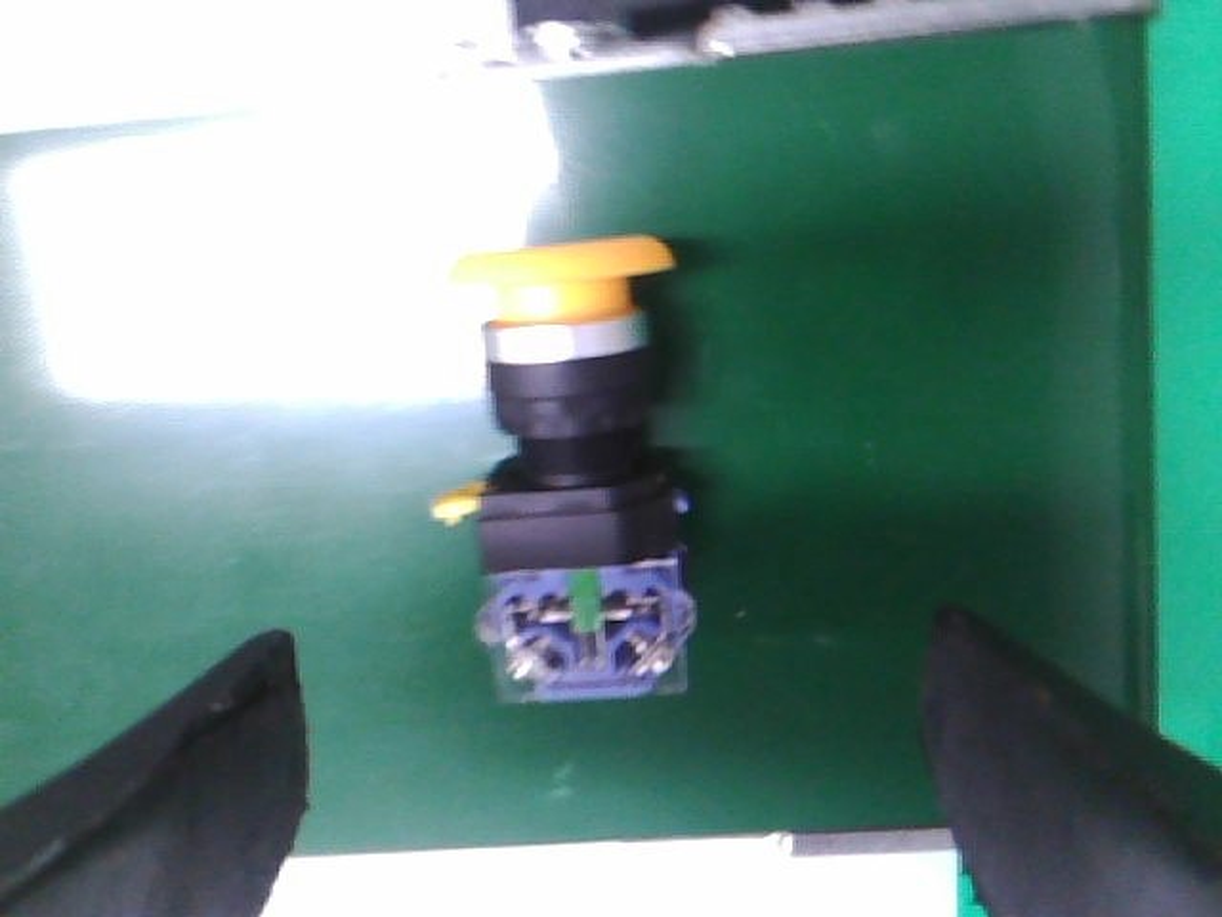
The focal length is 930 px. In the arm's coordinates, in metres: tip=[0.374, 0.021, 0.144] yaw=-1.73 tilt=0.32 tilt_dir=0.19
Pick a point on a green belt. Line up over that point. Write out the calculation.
Green belt: pixel (915, 383)
Where the gripper would land: (654, 588)
Gap right in the image: about 0.051 m
Gap up in the image: about 0.037 m
Image right, in the arm's axes = (cos(yaw), sin(yaw)) = (cos(-1.73), sin(-1.73)) = (-0.159, -0.987)
Image up, in the arm's axes = (-sin(yaw), cos(yaw)) = (0.987, -0.159)
Move = gap right * image right + gap up * image up = 0.051 * (-0.159, -0.987) + 0.037 * (0.987, -0.159) = (0.028, -0.056) m
New position = tip + move = (0.374, 0.021) + (0.028, -0.056) = (0.402, -0.035) m
Distance to move = sqrt(0.028^2 + (-0.056)^2) = 0.063 m
Lined up already (within 0.02 m)? 0.063 >= 0.02, so no
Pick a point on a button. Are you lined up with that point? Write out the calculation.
Button: pixel (573, 497)
Where the gripper would land: (654, 588)
Gap right in the image: about -0.013 m
Gap up in the image: about 0.018 m
Image right, in the arm's axes = (cos(yaw), sin(yaw)) = (cos(-1.73), sin(-1.73)) = (-0.159, -0.987)
Image up, in the arm's axes = (-sin(yaw), cos(yaw)) = (0.987, -0.159)
Move = gap right * image right + gap up * image up = -0.013 * (-0.159, -0.987) + 0.018 * (0.987, -0.159) = (0.020, 0.010) m
New position = tip + move = (0.374, 0.021) + (0.020, 0.010) = (0.394, 0.031) m
Distance to move = sqrt(0.020^2 + 0.010^2) = 0.022 m
Lined up (within 0.02 m)? 0.022 >= 0.02, so no
